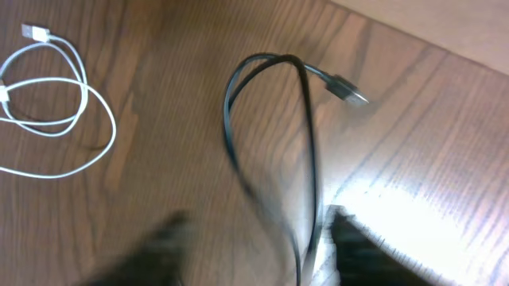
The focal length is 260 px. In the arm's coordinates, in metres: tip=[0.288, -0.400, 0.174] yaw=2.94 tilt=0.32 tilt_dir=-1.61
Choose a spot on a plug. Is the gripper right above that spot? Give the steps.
Plug: pixel (33, 32)
Going straight down, the gripper lands at: (262, 155)
Error right in the image ≈ -0.242 m
Error up in the image ≈ 0.130 m
Image right, in the arm's axes = (cos(yaw), sin(yaw)) = (cos(2.94), sin(2.94)) = (-0.980, 0.200)
Image up, in the arm's axes = (-sin(yaw), cos(yaw)) = (-0.200, -0.980)
Move = error right · image right + error up · image up = -0.242 · (-0.980, 0.200) + 0.130 · (-0.200, -0.980) = (0.211, -0.176) m
New position = tip + move = (0.288, -0.400) + (0.211, -0.176) = (0.499, -0.576) m
Length of the move = √(0.211² + (-0.176)²) = 0.275 m
Lined up (within 0.02 m)? 0.275 ≥ 0.02, so no
